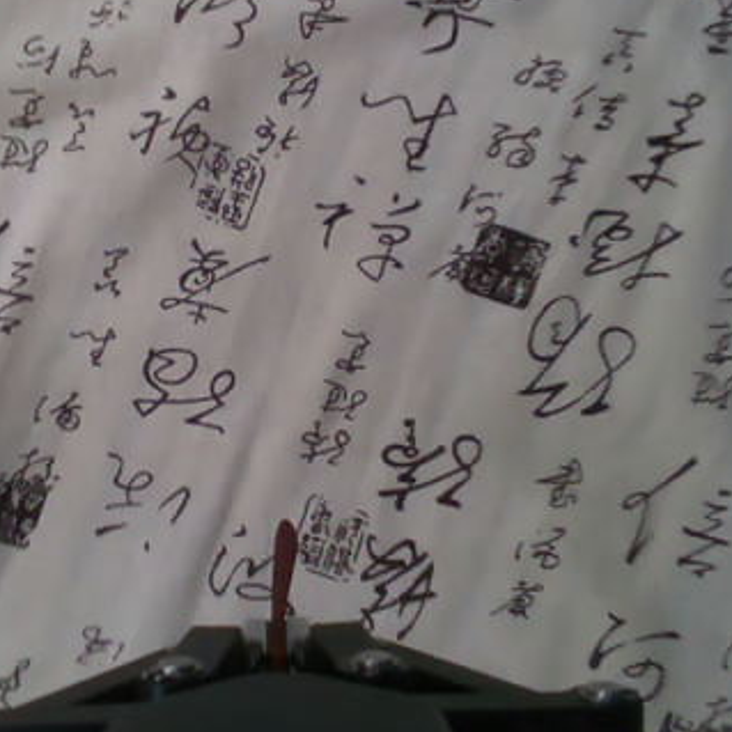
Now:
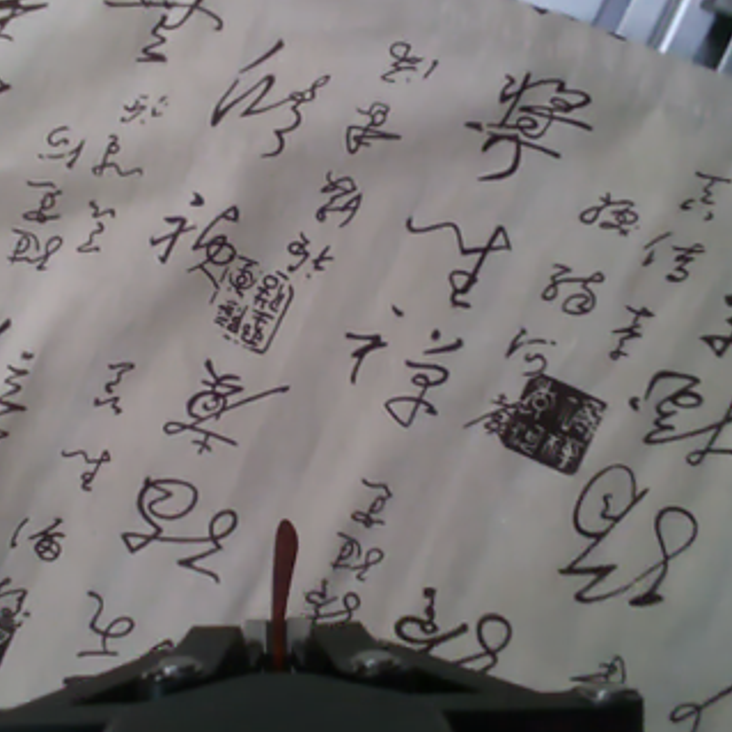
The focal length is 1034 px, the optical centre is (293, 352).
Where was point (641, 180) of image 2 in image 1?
[566, 40]
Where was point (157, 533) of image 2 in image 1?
[164, 397]
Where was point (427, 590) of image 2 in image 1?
[407, 421]
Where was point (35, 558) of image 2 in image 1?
[58, 429]
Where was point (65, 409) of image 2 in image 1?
[69, 295]
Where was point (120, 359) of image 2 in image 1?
[115, 245]
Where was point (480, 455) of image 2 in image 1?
[444, 300]
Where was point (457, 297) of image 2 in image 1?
[412, 162]
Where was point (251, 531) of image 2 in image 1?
[248, 387]
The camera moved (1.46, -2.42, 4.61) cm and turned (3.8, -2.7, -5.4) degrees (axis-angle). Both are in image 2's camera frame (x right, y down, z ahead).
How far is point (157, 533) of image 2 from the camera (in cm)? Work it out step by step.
Match in image 1: (164, 397)
Lens distortion: small
With the camera's turn undone = (164, 397) rotated by (-3.8, 2.7, 5.4) degrees = (206, 455)
Shift in y = 455 - 533 = -78 px
Pixels from centre = 455 - 352 = 103 px
Depth = (focal length · move down - pixels from centre · move ahead) / shift = (1034 · (-2.42) - 103 · 4.61) / (-78) = (-2502.28 - 474.83) / (-78) = -2977.11 / (-78) = 38.2 cm
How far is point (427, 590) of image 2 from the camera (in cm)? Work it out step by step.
Match in image 1: (407, 421)
Lens distortion: small
With the camera's turn undone = (407, 421) rotated by (-3.8, 2.7, 5.4) degrees = (447, 504)
Shift in y = 504 - 590 = -86 px
Pixels from centre = 504 - 352 = 152 px
Depth = (focal length · move down - pixels from centre · move ahead) / shift = (1034 · (-2.42) - 152 · 4.61) / (-86) = (-2502.28 - 700.72) / (-86) = -3203 / (-86) = 37.2 cm
